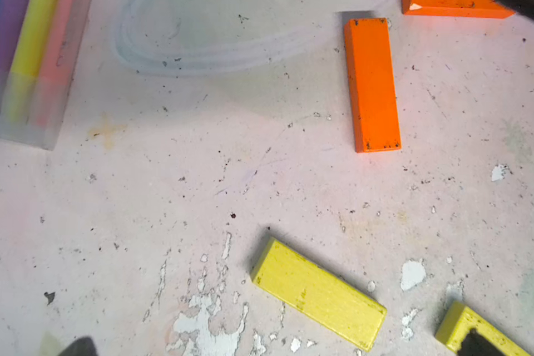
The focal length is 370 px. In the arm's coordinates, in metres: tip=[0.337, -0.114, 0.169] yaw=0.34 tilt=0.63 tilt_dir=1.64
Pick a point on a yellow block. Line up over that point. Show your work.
Yellow block: at (287, 276)
Where the gripper would land: (233, 242)
Error right in the image ≈ 0.033 m
Error up in the image ≈ -0.019 m
Image right, in the arm's axes = (cos(yaw), sin(yaw)) = (cos(0.34), sin(0.34)) = (0.943, 0.333)
Image up, in the arm's axes = (-sin(yaw), cos(yaw)) = (-0.333, 0.943)
Move = error right × image right + error up × image up = 0.033 × (0.943, 0.333) + (-0.019) × (-0.333, 0.943) = (0.037, -0.007) m
Target = tip + move = (0.337, -0.114) + (0.037, -0.007) = (0.374, -0.121) m
Distance to move = √(0.037² + (-0.007)²) = 0.038 m
Lined up before the move (within 0.02 m)? 0.038 ≥ 0.02, so no
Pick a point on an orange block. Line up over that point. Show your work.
Orange block: at (376, 125)
Where the gripper would land: (233, 242)
Error right in the image ≈ 0.096 m
Error up in the image ≈ 0.072 m
Image right, in the arm's axes = (cos(yaw), sin(yaw)) = (cos(0.34), sin(0.34)) = (0.943, 0.333)
Image up, in the arm's axes = (-sin(yaw), cos(yaw)) = (-0.333, 0.943)
Move = error right × image right + error up × image up = 0.096 × (0.943, 0.333) + 0.072 × (-0.333, 0.943) = (0.067, 0.100) m
Target = tip + move = (0.337, -0.114) + (0.067, 0.100) = (0.404, -0.014) m
Distance to move = √(0.067² + 0.100²) = 0.120 m
Lined up before the move (within 0.02 m)? 0.120 ≥ 0.02, so no
